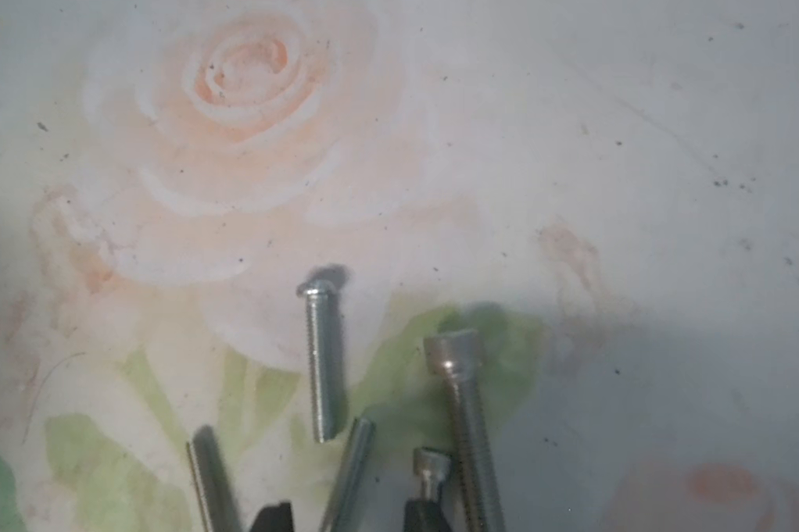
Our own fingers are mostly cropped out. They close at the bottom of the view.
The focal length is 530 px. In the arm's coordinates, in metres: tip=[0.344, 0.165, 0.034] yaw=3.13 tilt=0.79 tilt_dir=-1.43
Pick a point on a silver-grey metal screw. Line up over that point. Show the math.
Silver-grey metal screw: at (454, 351)
Where the gripper would land: (352, 505)
Gap right in the picture ≈ 0.024 m
Gap up in the picture ≈ 0.030 m
Picture right, in the arm's axes = (cos(yaw), sin(yaw)) = (cos(3.13), sin(3.13)) = (-1.000, 0.012)
Picture up, in the arm's axes = (-sin(yaw), cos(yaw)) = (-0.012, -1.000)
Move = gap right × picture right + gap up × picture up = 0.024 × (-1.000, 0.012) + 0.030 × (-0.012, -1.000) = (-0.024, -0.030) m
Target = tip + move = (0.344, 0.165) + (-0.024, -0.030) = (0.320, 0.135) m
Length of the move = √((-0.024)² + (-0.030)²) = 0.038 m
Lined up before the move (within 0.02 m)? 0.038 ≥ 0.02, so no
